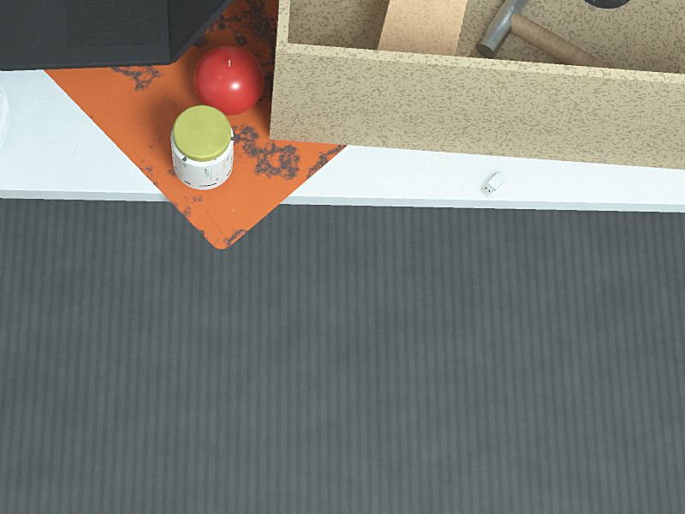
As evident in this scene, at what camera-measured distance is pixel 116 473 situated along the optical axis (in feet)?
6.837

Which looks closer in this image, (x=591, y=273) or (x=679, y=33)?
(x=679, y=33)

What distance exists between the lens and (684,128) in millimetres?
1519

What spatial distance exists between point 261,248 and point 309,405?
276mm

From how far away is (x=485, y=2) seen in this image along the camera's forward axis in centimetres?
167.7

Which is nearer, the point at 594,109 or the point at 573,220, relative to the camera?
the point at 594,109

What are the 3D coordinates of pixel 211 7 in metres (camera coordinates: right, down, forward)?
(-0.148, -0.282, 1.513)

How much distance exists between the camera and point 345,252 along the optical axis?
2236mm

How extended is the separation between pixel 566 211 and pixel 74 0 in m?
1.006

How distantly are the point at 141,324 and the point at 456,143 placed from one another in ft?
2.564

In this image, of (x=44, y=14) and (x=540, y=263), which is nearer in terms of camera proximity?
(x=44, y=14)

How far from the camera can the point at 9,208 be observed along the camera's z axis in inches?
87.08

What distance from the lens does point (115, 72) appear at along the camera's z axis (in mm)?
1606

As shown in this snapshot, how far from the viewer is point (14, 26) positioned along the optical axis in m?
1.602

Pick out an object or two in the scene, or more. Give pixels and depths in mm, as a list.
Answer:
- USB stick (493, 183): 1590 mm

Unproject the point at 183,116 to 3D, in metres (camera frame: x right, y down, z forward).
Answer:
(-0.177, -0.157, 1.491)

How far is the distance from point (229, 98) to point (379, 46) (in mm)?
183

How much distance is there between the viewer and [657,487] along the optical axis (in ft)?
7.048
